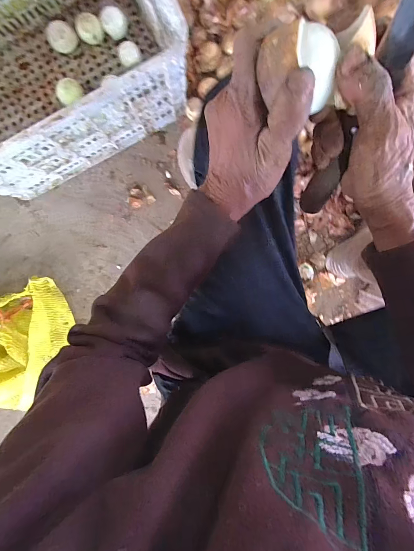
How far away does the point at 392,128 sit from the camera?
0.190 metres

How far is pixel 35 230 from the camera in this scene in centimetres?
76.9

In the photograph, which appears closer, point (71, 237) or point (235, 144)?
point (235, 144)

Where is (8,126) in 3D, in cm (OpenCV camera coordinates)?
(-48.1, -36.2, 71.9)

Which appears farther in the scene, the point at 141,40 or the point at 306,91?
the point at 141,40

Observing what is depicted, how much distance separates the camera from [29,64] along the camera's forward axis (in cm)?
70.0

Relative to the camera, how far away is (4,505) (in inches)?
5.44

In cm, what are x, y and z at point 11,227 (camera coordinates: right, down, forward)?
(-51.5, -12.7, 77.9)

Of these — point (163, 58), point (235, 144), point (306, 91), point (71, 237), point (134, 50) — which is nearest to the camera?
point (306, 91)

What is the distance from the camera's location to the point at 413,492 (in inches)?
5.76

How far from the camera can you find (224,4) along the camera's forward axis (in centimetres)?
63.9

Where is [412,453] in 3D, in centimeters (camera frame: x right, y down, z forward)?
(11.5, 9.9, 16.6)

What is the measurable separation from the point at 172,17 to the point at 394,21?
42.5 centimetres

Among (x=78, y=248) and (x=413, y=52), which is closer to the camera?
(x=413, y=52)

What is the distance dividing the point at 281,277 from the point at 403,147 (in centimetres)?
19.7

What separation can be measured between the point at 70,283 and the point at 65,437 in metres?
0.698

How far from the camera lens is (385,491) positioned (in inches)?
5.69

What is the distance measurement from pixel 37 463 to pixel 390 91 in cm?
30.4

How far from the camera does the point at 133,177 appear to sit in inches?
29.91

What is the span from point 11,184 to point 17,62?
31.2 centimetres

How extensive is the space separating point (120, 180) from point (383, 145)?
67.6 centimetres

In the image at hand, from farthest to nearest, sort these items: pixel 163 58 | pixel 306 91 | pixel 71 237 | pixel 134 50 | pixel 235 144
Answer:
pixel 71 237, pixel 134 50, pixel 163 58, pixel 235 144, pixel 306 91

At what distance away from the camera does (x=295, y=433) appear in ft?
0.609
